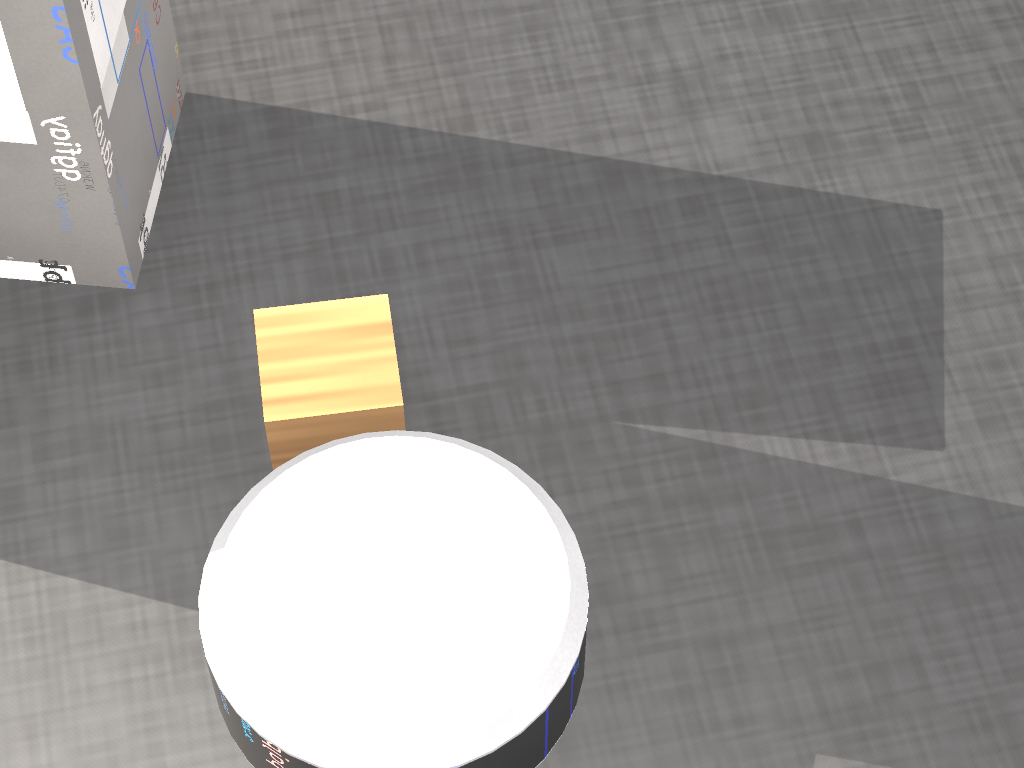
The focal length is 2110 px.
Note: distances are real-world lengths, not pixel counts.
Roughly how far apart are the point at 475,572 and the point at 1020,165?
20.6 cm

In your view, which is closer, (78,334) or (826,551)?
(826,551)

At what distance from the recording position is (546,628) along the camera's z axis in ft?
1.48

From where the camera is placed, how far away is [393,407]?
0.49 meters

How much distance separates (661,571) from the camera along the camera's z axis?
499 mm

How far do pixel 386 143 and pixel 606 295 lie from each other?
0.08 m

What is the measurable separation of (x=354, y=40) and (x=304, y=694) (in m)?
0.22

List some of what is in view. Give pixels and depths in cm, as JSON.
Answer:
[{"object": "cube", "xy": [327, 373], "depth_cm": 49.1}]

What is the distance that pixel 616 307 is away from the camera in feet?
1.78

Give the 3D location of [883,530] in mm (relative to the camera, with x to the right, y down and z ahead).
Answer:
(89, 35, 505)

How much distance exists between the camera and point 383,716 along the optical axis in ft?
1.44

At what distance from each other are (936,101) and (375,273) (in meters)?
0.16

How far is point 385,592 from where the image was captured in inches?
17.96

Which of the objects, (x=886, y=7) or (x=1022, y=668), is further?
(x=886, y=7)

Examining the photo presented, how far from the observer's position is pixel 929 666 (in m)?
0.48

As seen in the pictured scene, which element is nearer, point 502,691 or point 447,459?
point 502,691

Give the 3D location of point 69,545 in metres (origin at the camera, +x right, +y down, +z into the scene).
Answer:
(-0.105, 0.038, 0.503)

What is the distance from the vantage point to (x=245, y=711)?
1.456 feet
